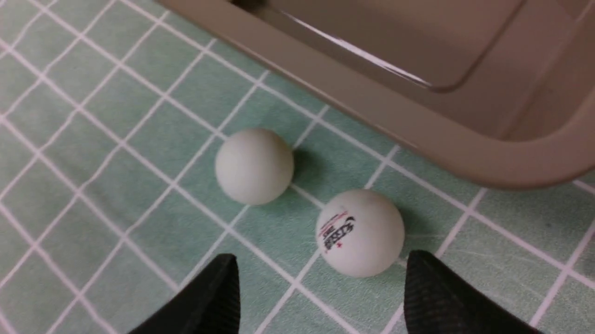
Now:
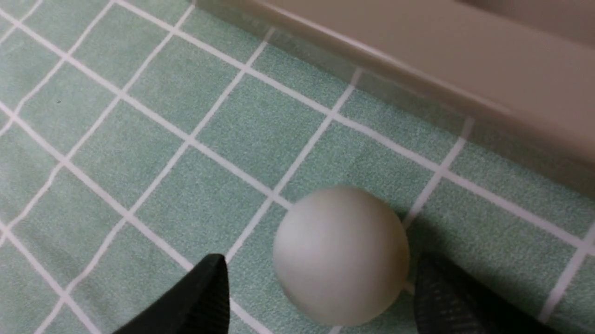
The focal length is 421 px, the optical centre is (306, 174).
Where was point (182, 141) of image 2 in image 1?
[160, 96]
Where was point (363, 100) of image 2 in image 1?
[277, 75]
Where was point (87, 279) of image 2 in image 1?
[94, 182]
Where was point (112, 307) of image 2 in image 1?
[111, 198]
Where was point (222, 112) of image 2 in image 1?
[188, 79]
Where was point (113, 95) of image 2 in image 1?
[114, 64]
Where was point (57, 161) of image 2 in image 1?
[74, 108]
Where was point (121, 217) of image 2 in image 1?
[117, 144]
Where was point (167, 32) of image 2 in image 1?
[154, 22]
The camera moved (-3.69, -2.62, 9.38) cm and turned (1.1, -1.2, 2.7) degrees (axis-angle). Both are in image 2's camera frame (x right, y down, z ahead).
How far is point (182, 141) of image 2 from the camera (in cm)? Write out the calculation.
Match in image 1: (160, 96)
Lens distortion: small
Corrected for the turn = (160, 96) rotated by (-1.1, 1.2, -2.7) degrees = (167, 112)
Parallax in y = 112 - 141 = -29 px
Pixels from centre = 112 - 174 = -62 px
Depth = (focal length * move down - pixels from centre * move ahead) / parallax = (421 * (-2.62) - (-62) * 9.38) / (-29) = (-1103.02 - (-581.56)) / (-29) = -521.46 / (-29) = 18.0 cm
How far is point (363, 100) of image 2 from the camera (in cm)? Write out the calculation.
Match in image 1: (277, 75)
Lens distortion: small
Corrected for the turn = (277, 75) rotated by (-1.1, 1.2, -2.7) degrees = (282, 85)
Parallax in x = 282 - 363 = -81 px
Pixels from centre = 282 - 306 = -24 px
Depth = (focal length * move right - pixels from centre * move ahead) / parallax = (421 * (-3.69) - (-24) * 9.38) / (-81) = (-1553.49 - (-225.12)) / (-81) = -1328.37 / (-81) = 16.4 cm
